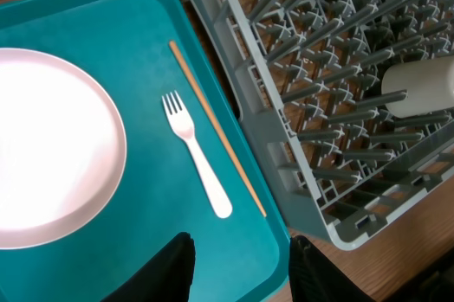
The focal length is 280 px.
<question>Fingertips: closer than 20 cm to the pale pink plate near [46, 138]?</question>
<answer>No.</answer>
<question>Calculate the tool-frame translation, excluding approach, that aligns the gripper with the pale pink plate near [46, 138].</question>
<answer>The gripper should go 19.7 cm to the left and 4.3 cm down.</answer>
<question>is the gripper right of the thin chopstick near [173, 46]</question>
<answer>Yes.</answer>
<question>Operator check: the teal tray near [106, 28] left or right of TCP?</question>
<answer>Left, as far as I can tell.</answer>
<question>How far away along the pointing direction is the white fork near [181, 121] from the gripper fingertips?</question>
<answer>23.0 cm more.</answer>
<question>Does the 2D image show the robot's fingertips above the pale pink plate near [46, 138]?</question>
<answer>No.</answer>
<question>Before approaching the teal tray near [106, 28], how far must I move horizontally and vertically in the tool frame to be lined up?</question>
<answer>The in-plane displacement from the gripper axis to the teal tray near [106, 28] amounts to 14.8 cm to the left and 5.4 cm up.</answer>
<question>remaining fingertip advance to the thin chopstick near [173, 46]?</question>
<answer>Looks like 26.8 cm.</answer>
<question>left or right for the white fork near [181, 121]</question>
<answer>left</answer>
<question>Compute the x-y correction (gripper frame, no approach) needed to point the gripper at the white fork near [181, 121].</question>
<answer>The alignment correction needed for the white fork near [181, 121] in the end effector's frame is 6.9 cm to the left and 4.3 cm down.</answer>
